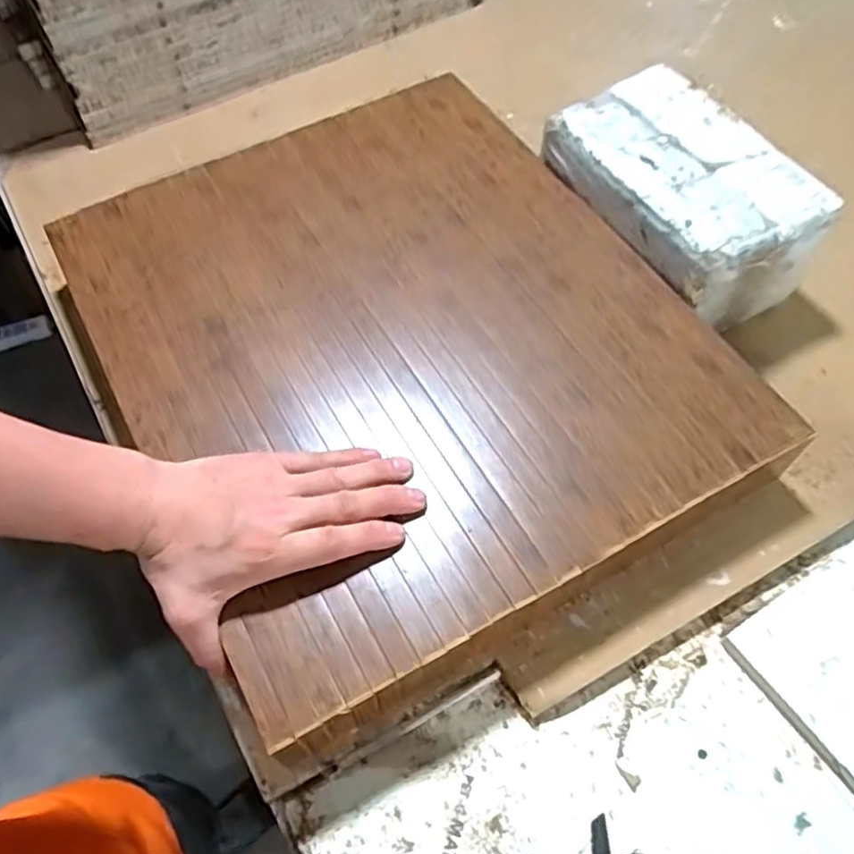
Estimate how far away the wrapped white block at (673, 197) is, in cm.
55.9
